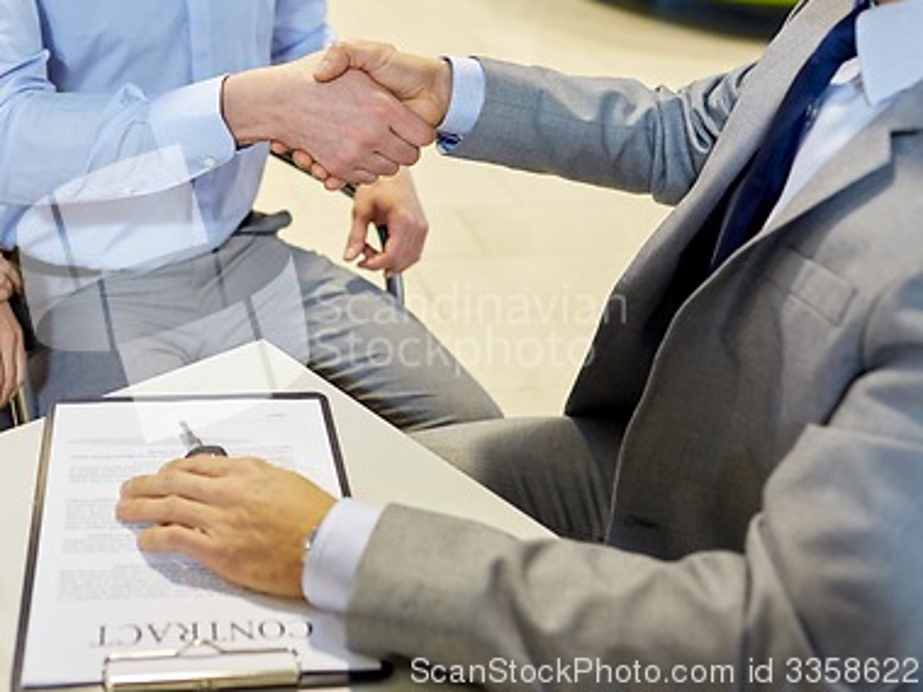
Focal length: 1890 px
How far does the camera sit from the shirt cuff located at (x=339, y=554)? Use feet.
approximately 4.5 feet
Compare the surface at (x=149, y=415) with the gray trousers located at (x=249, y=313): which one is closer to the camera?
the surface at (x=149, y=415)
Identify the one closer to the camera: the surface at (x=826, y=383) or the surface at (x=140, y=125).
the surface at (x=826, y=383)
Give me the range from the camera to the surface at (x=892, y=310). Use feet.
approximately 4.4 feet
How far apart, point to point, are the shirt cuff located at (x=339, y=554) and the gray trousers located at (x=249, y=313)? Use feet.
approximately 2.4 feet
